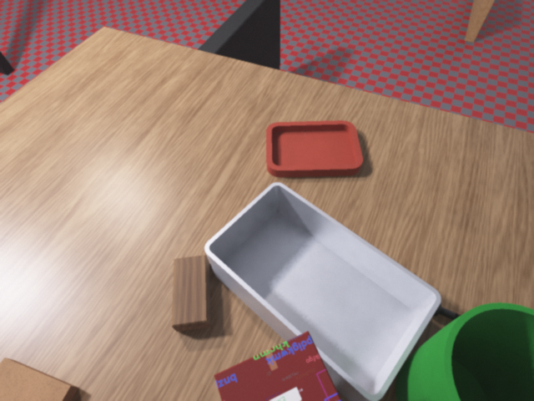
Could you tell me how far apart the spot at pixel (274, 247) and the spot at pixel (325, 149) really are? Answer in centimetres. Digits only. 17.0
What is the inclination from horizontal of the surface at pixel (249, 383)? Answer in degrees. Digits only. 0
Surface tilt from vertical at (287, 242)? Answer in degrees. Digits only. 90
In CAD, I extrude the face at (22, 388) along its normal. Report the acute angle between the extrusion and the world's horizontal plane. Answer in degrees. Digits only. 90
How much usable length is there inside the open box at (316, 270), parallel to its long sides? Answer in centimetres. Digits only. 19.0
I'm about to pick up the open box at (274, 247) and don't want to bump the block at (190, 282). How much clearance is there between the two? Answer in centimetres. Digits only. 0.5
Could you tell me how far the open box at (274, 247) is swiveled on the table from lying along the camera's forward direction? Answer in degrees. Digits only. 45
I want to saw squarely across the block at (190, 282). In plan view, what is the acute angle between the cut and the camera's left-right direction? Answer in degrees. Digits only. 5
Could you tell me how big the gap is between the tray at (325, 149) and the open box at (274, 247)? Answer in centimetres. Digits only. 5.4
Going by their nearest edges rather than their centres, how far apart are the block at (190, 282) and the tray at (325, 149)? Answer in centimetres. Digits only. 14.6
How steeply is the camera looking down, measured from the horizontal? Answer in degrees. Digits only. 56
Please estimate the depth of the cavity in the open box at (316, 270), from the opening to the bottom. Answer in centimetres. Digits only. 5.5
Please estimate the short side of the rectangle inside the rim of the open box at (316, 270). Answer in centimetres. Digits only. 10.5
